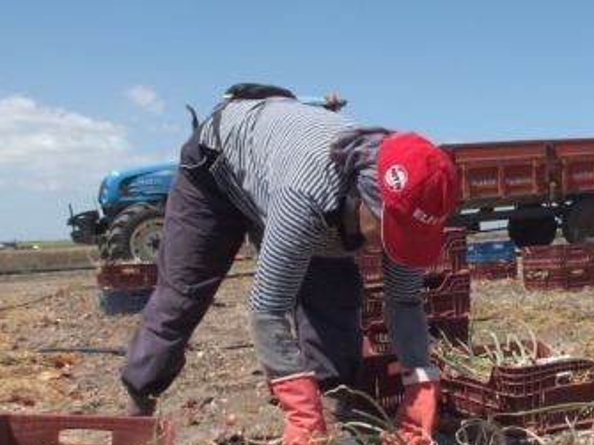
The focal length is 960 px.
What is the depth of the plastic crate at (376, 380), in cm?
370.9
